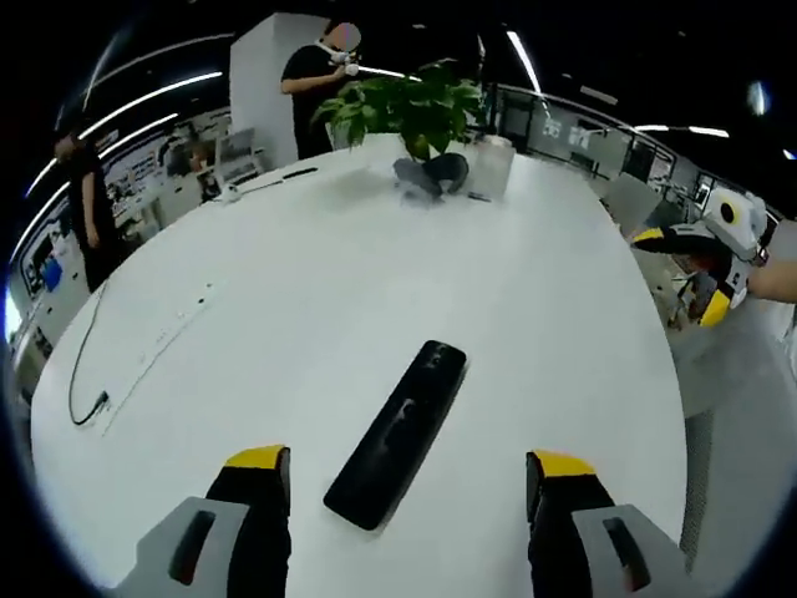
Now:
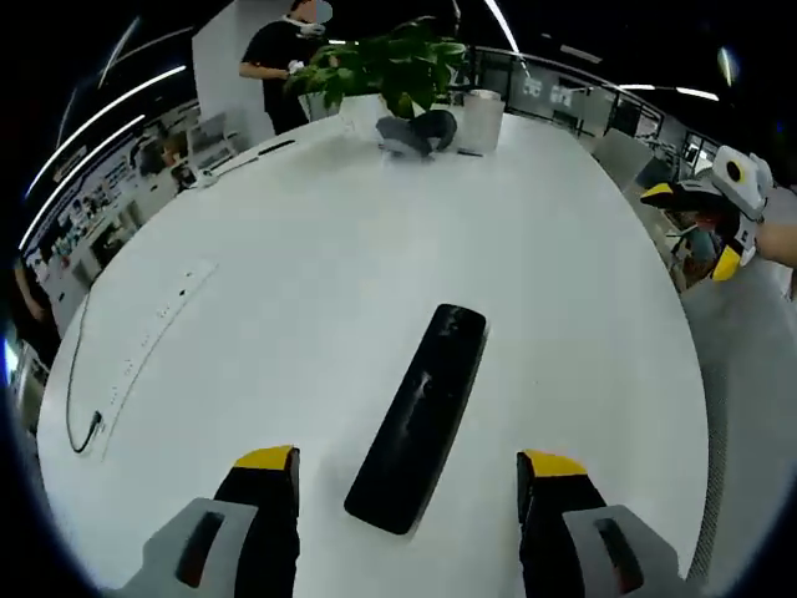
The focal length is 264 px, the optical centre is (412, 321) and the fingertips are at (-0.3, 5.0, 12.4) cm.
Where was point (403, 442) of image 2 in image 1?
[380, 453]
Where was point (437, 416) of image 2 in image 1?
[414, 435]
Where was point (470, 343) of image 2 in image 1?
[449, 376]
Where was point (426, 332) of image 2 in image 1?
[412, 363]
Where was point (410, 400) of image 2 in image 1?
[390, 420]
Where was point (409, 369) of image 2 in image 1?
[392, 393]
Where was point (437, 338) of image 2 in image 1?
[421, 369]
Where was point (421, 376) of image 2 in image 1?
[403, 401]
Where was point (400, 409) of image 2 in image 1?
[381, 426]
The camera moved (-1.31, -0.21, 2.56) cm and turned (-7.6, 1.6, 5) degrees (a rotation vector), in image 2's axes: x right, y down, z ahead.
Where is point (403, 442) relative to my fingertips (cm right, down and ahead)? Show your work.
Match in image 1: (380, 453)
Lens distortion: too large to triangulate
Depth: about 13.4 cm
Right of the camera: about -0.5 cm
Down from the camera: about 6.6 cm
Offset = (right, down, depth) - fingertips = (-0.5, 6.6, 13.4) - (-0.3, 5.0, 12.4) = (-0.2, 1.6, 1.0) cm
Between the fingers? maybe
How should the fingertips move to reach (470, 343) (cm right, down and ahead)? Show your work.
Match in image 1: (449, 376)
Lens distortion: small
Corrected for the turn = (449, 376) rotated by (7.6, -1.6, -5) degrees = (444, 337)
Parallax in x = 444 - 470 = -26 px
Pixels from centre = 444 - 412 = 32 px
Depth = (focal length * move right - pixels from centre * move ahead) / parallax = (264 * (-1.31) - 32 * 2.56) / (-26) = (-345.84 - 81.92) / (-26) = -427.76 / (-26) = 16.5 cm
Right of the camera = (x - centre x) * depth / focal length = (470 - 412) * 16.5 / 264 = 3.6 cm
Down from the camera = (y - centre y) * depth / focal length = (343 - 321) * 16.5 / 264 = 1.4 cm
Offset = (right, down, depth) - fingertips = (3.6, 1.4, 16.5) - (-0.3, 5.0, 12.4) = (3.9, -3.6, 4.1) cm
Between the fingers? no
